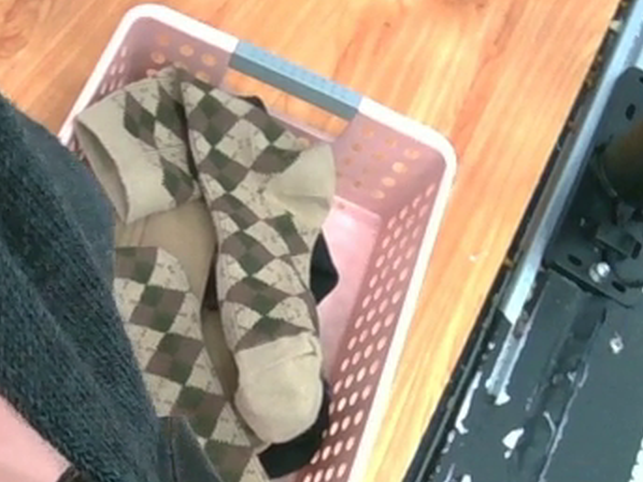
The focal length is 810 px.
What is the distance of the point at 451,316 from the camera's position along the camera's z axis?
55.5 centimetres

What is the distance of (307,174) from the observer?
469 mm

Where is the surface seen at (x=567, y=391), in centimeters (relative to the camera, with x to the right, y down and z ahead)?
(15.7, 10.0, 55.9)

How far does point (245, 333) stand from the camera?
39.0cm

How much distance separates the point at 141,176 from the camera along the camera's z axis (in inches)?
16.71

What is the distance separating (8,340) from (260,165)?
386 millimetres

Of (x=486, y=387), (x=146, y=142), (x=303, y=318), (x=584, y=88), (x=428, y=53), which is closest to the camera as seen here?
(x=303, y=318)

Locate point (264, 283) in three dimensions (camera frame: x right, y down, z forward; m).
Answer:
(-0.030, 0.022, 0.417)

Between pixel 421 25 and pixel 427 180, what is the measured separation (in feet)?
0.632

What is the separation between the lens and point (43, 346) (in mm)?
87

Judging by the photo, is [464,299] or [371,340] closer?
[371,340]

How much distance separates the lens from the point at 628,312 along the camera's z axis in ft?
1.973

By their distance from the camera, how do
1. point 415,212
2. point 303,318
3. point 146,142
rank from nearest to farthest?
point 303,318, point 146,142, point 415,212

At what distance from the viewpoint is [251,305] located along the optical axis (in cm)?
40.1

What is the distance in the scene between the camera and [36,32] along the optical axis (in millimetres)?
536

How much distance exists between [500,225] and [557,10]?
0.212 m

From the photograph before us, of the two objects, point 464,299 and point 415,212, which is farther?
point 464,299

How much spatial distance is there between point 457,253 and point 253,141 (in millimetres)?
181

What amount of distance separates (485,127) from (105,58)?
0.300 metres

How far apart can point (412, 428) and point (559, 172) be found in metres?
0.243

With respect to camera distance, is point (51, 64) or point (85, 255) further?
point (51, 64)

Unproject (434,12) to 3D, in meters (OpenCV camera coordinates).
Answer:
(0.081, -0.173, 0.664)

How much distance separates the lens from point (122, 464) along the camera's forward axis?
94 mm
